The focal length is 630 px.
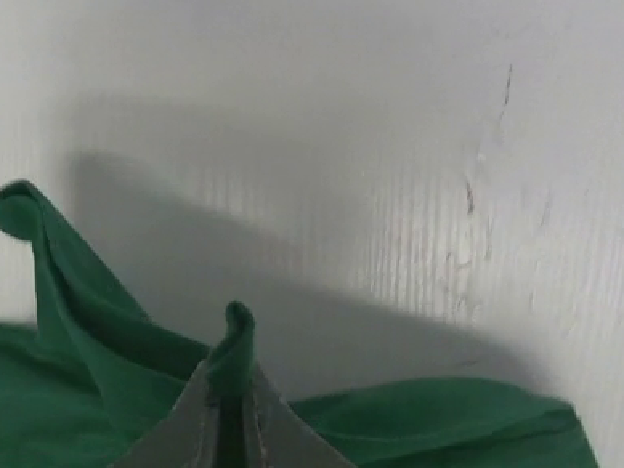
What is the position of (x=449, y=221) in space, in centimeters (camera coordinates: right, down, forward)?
(5.4, -0.4, 25.8)

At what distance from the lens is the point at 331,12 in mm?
252

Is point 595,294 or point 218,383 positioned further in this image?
point 595,294

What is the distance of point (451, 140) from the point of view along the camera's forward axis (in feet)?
0.837

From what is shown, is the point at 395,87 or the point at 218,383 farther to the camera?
the point at 395,87

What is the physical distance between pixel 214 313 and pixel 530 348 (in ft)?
0.431

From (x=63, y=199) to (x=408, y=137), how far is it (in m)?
0.145

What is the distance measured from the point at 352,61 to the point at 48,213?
0.446ft

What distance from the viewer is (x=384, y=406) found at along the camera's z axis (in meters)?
0.258

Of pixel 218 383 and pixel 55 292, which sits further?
pixel 55 292

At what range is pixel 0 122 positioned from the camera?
0.836 feet

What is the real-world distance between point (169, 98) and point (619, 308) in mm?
200

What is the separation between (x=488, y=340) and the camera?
262 mm

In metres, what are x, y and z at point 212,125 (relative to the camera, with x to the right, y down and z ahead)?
(-0.041, -0.044, 0.256)

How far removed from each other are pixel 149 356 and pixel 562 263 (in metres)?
0.167

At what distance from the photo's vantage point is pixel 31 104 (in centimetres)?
25.4

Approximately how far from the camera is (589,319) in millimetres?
261

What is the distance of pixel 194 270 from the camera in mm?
259

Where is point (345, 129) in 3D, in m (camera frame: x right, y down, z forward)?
(0.013, -0.041, 0.255)

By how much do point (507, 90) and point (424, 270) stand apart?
75 mm

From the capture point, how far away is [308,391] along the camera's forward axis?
0.262m
